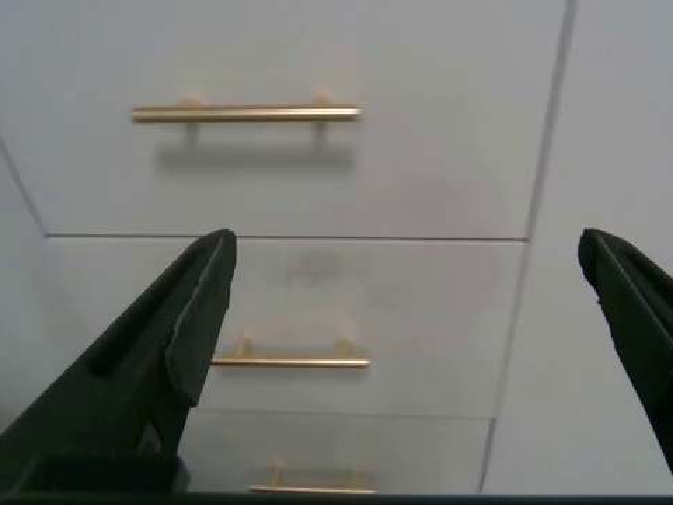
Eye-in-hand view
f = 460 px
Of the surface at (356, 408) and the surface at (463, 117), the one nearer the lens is the surface at (463, 117).
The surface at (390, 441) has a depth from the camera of 52.4 cm.
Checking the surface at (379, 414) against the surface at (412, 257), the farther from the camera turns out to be the surface at (379, 414).
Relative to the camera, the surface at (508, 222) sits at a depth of 33.5 cm.
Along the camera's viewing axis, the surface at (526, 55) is 26.4 cm out.
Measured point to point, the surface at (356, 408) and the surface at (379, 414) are 2.6 cm apart.
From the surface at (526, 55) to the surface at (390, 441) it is 42.9 cm.
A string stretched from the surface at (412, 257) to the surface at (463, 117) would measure 11.8 cm.
